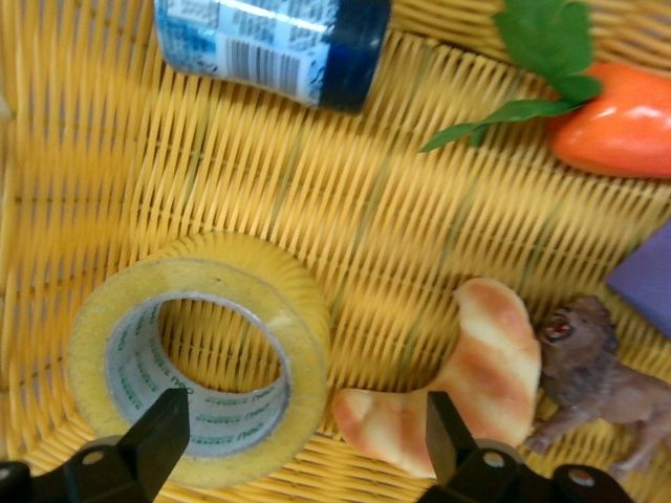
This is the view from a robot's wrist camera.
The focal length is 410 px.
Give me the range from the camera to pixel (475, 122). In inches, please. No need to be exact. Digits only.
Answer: 7
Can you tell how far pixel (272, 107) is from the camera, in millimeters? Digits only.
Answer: 192
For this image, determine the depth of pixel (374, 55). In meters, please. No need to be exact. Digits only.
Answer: 0.14
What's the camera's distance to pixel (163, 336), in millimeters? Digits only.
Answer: 224
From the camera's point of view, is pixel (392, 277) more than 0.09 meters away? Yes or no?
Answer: yes
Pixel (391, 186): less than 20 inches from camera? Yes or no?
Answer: yes
